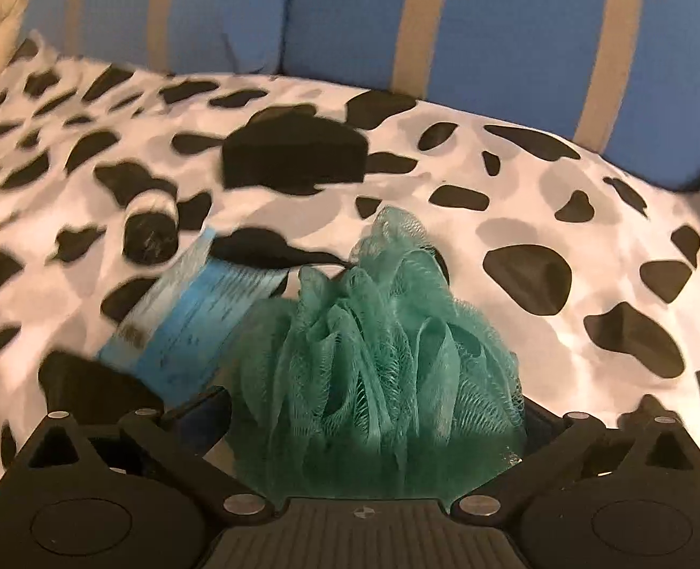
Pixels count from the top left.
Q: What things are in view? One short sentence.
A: A green mesh pouf, a blue printed tag, a black box-like object, a small black-and-white cylinder, a spotted cloth and a blue backdrop with tan stripes.
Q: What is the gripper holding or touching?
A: A green mesh bath pouf
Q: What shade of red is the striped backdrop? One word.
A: Blue
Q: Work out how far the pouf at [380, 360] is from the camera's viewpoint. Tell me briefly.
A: That's 90 mm.
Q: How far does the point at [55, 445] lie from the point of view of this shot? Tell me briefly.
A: Close to 67 mm.
